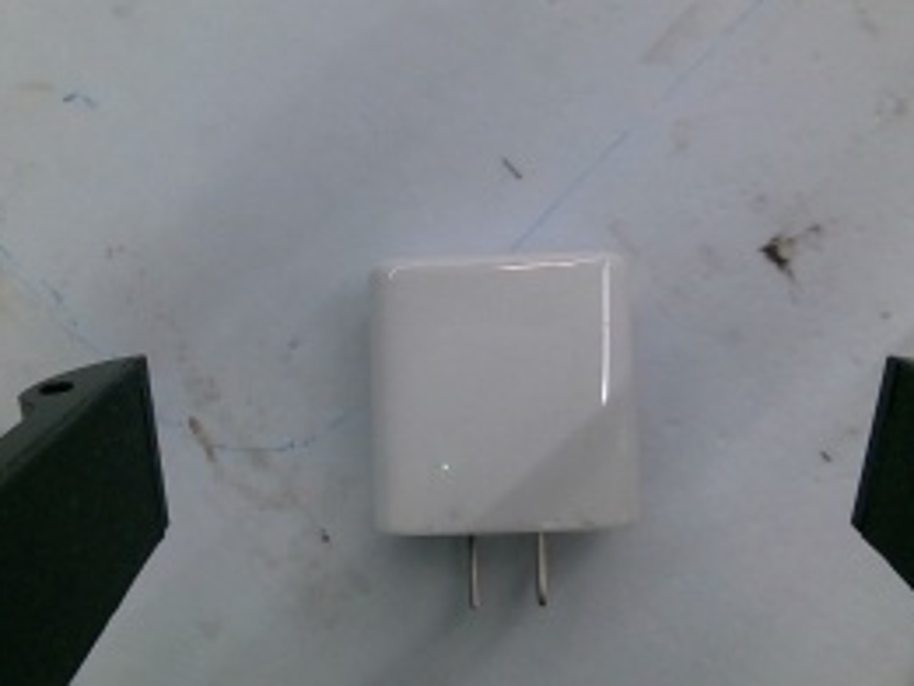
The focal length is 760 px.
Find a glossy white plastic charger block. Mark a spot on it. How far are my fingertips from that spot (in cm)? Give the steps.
Where the fingertips would meet: at (509, 391), depth ~ 11.2 cm
Glossy white plastic charger block: at (506, 400), depth ~ 13.1 cm
Ahead = object depth - fingertip depth = 13.1 - 11.2 = 1.9 cm
Right of the fingertips ~ 0.1 cm
Down from the fingertips ~ 0.2 cm
Distance = sqrt(ahead**2 + right**2 + down**2) = sqrt(1.9**2 + 0.1**2 + 0.2**2) = 1.9 cm
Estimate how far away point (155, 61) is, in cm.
16.4
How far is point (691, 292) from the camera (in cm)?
15.8
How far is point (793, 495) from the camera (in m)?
0.155
